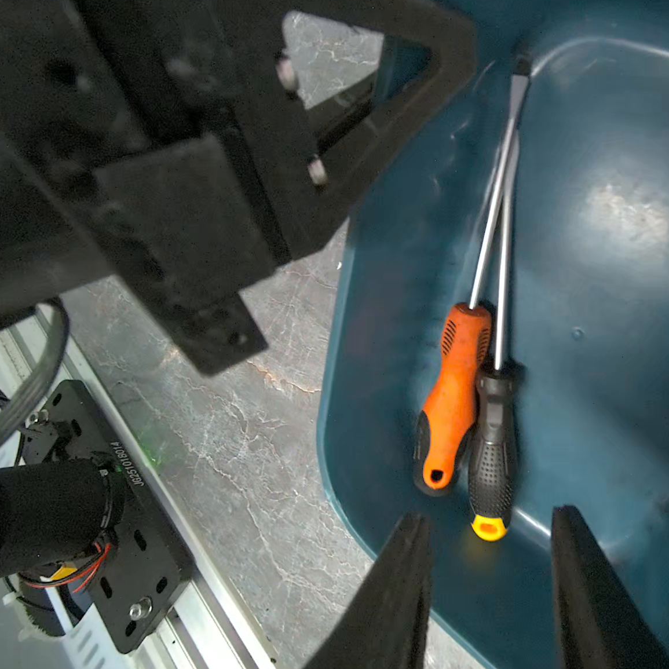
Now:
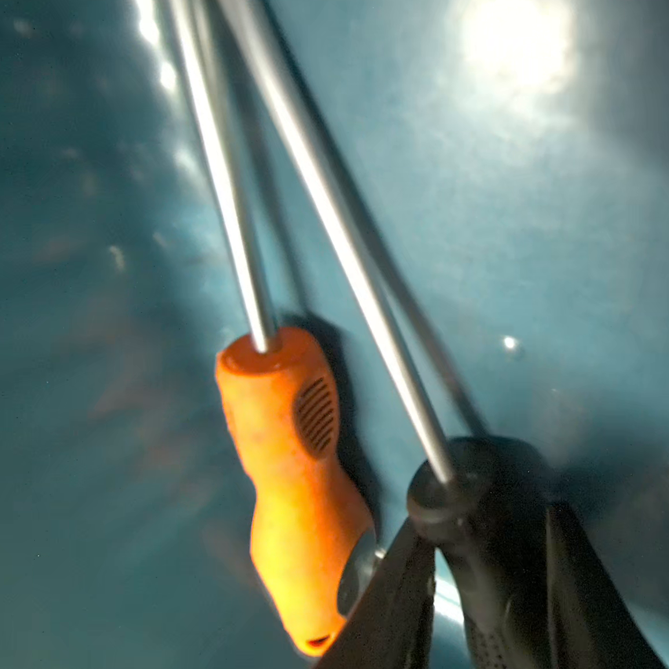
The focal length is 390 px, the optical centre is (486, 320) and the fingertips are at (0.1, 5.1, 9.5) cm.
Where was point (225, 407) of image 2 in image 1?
[452, 326]
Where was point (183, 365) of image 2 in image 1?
[421, 308]
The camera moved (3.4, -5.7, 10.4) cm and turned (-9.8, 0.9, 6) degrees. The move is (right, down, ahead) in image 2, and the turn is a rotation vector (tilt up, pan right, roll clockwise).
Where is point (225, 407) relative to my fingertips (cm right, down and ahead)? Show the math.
In image 1: (452, 326)
Lens distortion: small
Corrected for the turn = (452, 326) rotated by (9.8, -0.9, -6) degrees = (443, 263)
Parallax in x = 443 − 225 = 218 px
Pixels from centre = 443 − 486 = -43 px
Depth = (focal length × move right − pixels from centre × move ahead) ÷ parallax = (390 × 3.4 − (-43) × 10.4) ÷ 218 = (1326 − (-447.2)) ÷ 218 = 1773.2 ÷ 218 = 8.1 cm
Right of the camera = (x − centre x) × depth ÷ focal length = (225 − 486) × 8.1 ÷ 390 = -5.4 cm
Down from the camera = (y − centre y) × depth ÷ focal length = (407 − 320) × 8.1 ÷ 390 = 1.8 cm
From the fingertips = (right, down, depth) − fingertips = (-5.4, 1.8, 8.1) − (0.1, 5.1, 9.5) = (-5.5, -3.3, -1.4) cm
Would the fingertips close on that exact spot? no
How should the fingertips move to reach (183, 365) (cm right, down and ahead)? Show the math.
In image 1: (421, 308)
Lens distortion: small
Corrected for the turn = (421, 308) rotated by (9.8, -0.9, -6) degrees = (409, 248)
Parallax in x = 409 − 183 = 226 px
Pixels from centre = 409 − 486 = -77 px
Depth = (focal length × move right − pixels from centre × move ahead) ÷ parallax = (390 × 3.4 − (-77) × 10.4) ÷ 226 = (1326 − (-800.8)) ÷ 226 = 2126.8 ÷ 226 = 9.4 cm
Right of the camera = (x − centre x) × depth ÷ focal length = (183 − 486) × 9.4 ÷ 390 = -7.3 cm
Down from the camera = (y − centre y) × depth ÷ focal length = (365 − 320) × 9.4 ÷ 390 = 1.1 cm
From the fingertips = (right, down, depth) − fingertips = (-7.3, 1.1, 9.4) − (0.1, 5.1, 9.5) = (-7.4, -4.0, -0.1) cm
Would the fingertips close on that exact spot? no
